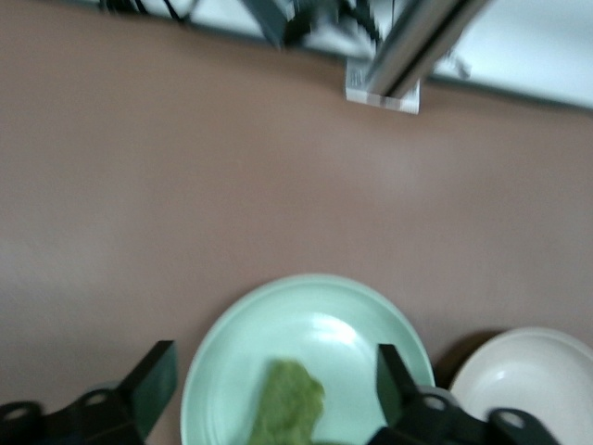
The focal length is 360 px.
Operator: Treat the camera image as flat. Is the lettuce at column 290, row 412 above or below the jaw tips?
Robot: below
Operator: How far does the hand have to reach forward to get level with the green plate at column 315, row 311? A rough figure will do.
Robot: 0.12 m
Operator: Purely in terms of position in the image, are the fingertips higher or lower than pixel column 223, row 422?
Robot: higher
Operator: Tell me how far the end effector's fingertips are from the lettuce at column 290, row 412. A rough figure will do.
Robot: 0.12 m
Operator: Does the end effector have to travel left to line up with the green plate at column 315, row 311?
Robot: no
